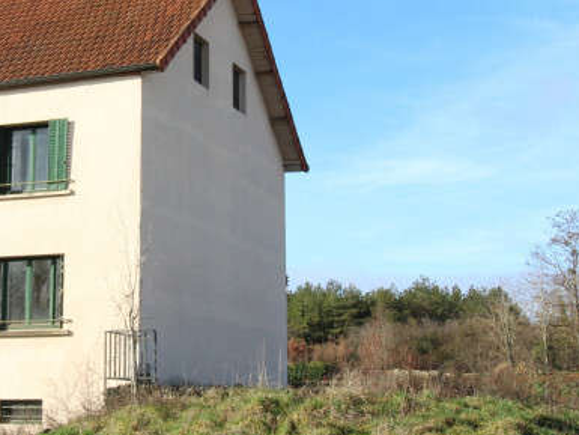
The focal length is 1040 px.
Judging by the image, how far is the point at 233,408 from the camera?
52.2 ft

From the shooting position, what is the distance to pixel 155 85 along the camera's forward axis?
20.1 meters

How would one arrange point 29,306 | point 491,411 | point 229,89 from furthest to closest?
point 229,89 > point 29,306 > point 491,411

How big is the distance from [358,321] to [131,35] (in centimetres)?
3857

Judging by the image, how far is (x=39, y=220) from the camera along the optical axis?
65.6ft

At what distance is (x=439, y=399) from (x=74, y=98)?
8871 mm

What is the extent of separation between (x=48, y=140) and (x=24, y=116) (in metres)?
0.74

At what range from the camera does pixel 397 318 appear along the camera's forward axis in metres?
60.4

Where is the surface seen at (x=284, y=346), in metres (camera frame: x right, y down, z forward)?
(-0.14, 3.22, 26.22)

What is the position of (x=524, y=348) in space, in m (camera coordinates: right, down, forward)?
(10.30, 5.80, 48.27)

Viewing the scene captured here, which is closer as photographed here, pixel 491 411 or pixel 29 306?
pixel 491 411

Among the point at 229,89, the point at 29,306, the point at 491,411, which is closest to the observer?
the point at 491,411

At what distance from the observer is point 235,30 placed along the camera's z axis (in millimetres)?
24410

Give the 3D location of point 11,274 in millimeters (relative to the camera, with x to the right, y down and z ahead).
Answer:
(-5512, 1139, 20134)

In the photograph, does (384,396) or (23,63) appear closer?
(384,396)

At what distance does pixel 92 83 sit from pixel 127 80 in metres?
0.79

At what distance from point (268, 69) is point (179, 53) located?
4545mm

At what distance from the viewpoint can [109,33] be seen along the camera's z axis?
21.1 metres

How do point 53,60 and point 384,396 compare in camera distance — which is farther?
point 53,60

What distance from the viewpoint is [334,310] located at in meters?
57.2

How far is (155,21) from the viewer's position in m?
21.1

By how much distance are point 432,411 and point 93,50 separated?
9.67 metres

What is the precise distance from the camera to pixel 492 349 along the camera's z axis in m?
47.7
